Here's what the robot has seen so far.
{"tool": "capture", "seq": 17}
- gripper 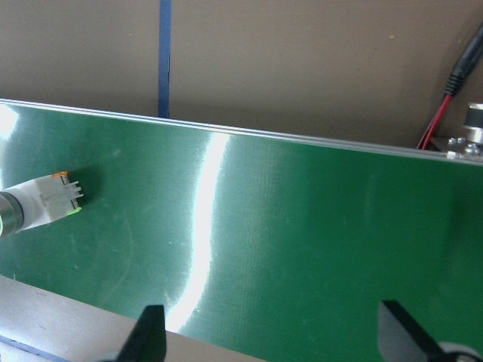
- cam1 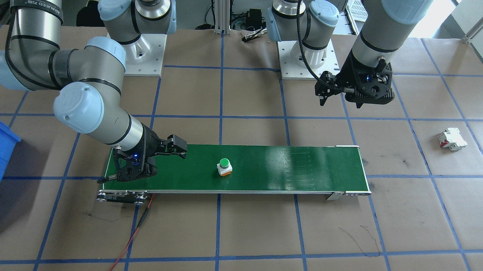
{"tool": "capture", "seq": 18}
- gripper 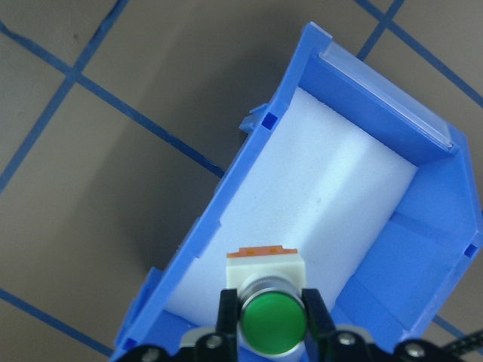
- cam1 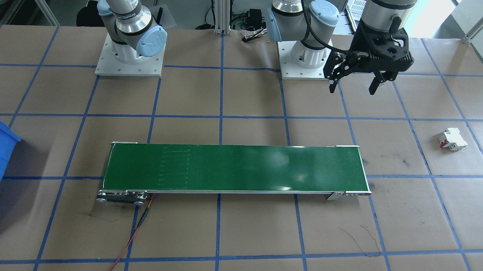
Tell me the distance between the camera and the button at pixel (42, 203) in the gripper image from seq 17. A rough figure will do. Approx. 24 centimeters.
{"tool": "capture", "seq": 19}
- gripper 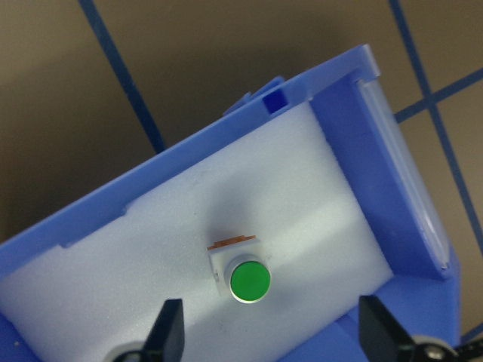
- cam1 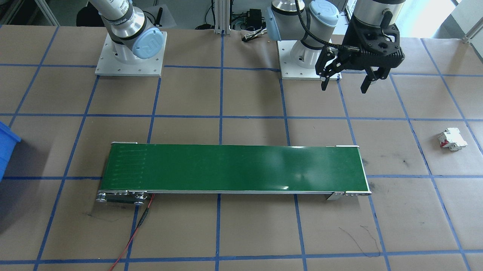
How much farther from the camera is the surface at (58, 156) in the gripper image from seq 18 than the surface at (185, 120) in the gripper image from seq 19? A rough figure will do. 8 centimeters.
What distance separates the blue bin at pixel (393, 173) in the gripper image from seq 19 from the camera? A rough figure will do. Approx. 26 centimeters.
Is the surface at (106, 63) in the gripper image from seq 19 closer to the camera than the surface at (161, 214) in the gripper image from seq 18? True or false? True.
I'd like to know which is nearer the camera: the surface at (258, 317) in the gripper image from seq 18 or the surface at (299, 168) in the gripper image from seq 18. The surface at (258, 317) in the gripper image from seq 18.
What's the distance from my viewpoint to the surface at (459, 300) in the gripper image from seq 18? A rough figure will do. Approx. 44 centimeters.
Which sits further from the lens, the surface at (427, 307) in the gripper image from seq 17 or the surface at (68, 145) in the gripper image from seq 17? The surface at (68, 145) in the gripper image from seq 17.
